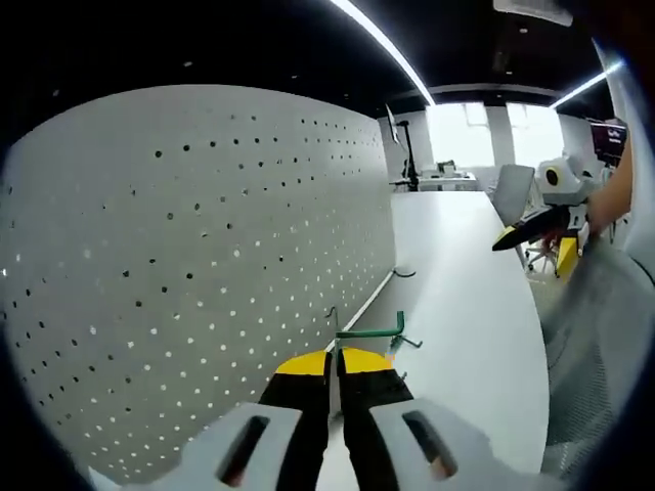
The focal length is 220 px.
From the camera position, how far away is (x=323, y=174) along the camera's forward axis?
0.285 metres

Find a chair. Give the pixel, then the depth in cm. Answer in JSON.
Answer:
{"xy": [512, 190], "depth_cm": 83.7}

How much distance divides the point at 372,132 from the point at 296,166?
0.254 m

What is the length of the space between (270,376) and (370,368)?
0.204 meters

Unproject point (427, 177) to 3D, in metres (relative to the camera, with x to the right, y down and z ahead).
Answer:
(1.733, -1.294, 3.441)

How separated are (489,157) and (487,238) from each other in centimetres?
501.6

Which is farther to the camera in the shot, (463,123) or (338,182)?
(463,123)

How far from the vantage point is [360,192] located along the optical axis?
0.373m

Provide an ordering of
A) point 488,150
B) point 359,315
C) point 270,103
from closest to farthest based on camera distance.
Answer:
point 270,103 → point 359,315 → point 488,150

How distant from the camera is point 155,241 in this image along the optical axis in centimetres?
12.5

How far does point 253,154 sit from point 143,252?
13.7 cm

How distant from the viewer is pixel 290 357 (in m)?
0.254

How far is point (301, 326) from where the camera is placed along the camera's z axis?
0.887 ft

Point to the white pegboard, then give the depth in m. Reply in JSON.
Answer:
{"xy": [193, 267], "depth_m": 0.155}

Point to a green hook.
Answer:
(370,333)

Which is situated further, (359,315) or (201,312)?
(359,315)

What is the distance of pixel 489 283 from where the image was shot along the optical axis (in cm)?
38.5

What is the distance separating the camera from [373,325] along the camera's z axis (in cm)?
36.3

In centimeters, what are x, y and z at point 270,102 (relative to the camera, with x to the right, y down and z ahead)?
(-6.7, -16.6, 19.6)

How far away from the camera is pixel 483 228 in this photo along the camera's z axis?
2.303 ft
